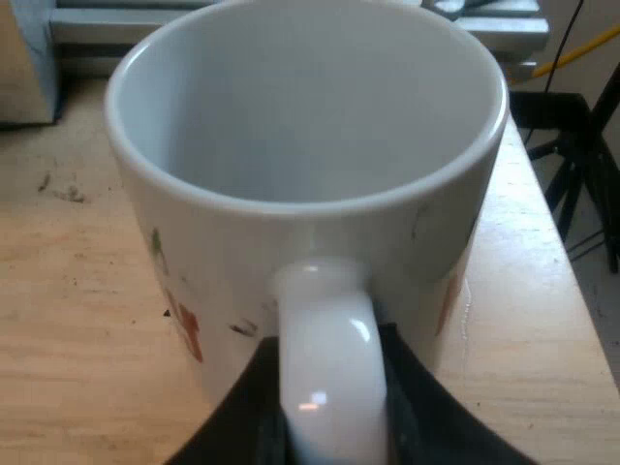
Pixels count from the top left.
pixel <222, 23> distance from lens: 15.1 cm.
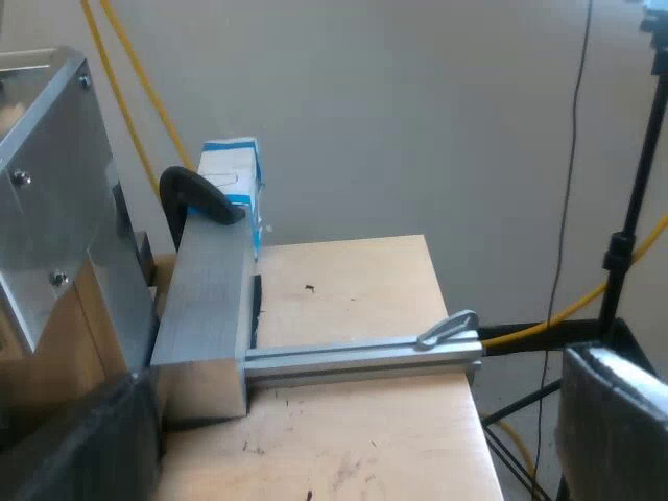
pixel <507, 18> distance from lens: 114.0 cm.
